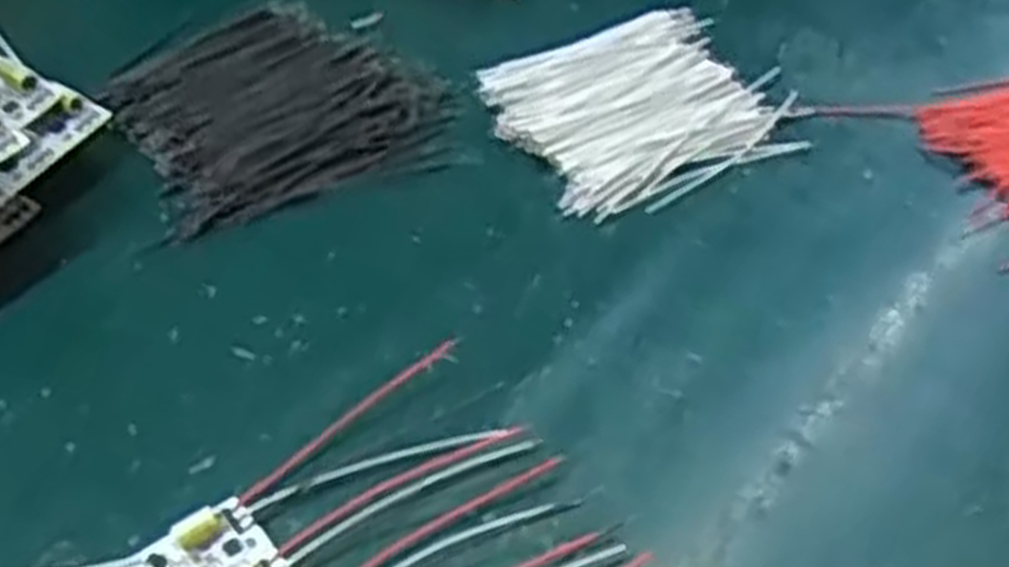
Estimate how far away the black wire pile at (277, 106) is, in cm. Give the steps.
Edges: (140, 153), (429, 70)
True size ≈ 11.4 cm
Size in pixels = √((429 − 140)² + (153 − 70)²) = 301 px
Focal length ≈ 1200 px
Depth = focal length × true size / size in pixels = 1200 × 11.4 / 301 = 45.4 cm
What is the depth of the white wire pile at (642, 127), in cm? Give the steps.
Edges: (529, 153), (774, 69)
True size ≈ 9.9 cm
Size in pixels = √((774 − 529)² + (153 − 69)²) = 259 px
Depth = focal length × true size / size in pixels = 1200 × 9.9 / 259 = 45.9 cm
